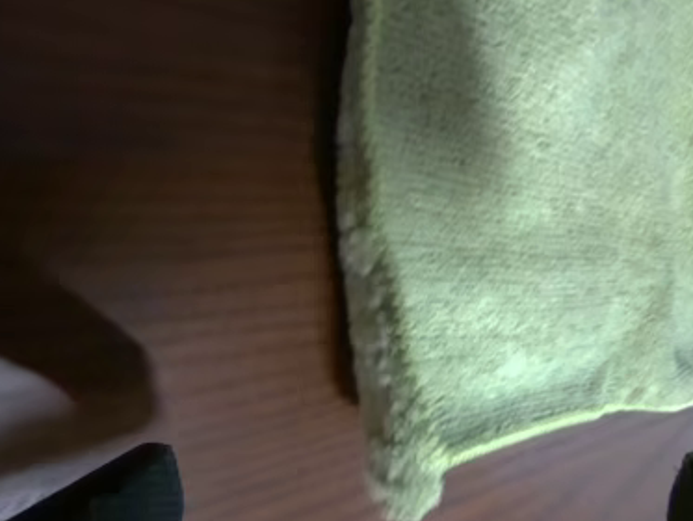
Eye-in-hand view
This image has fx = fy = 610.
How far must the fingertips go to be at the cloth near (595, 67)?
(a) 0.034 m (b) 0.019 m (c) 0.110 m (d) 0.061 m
(c) 0.110 m
